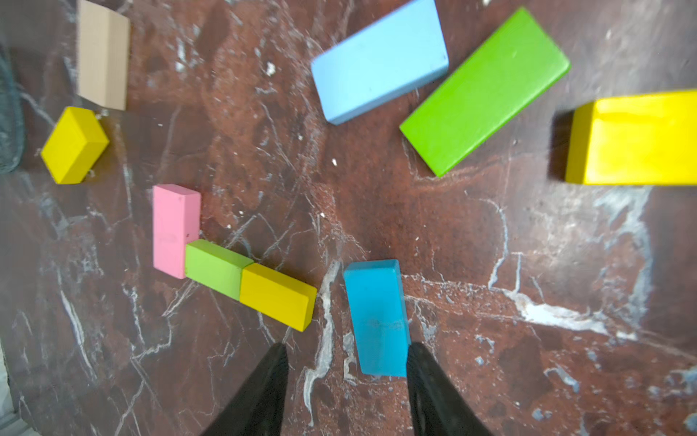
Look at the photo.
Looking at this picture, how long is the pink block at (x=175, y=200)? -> ~6.4 centimeters.
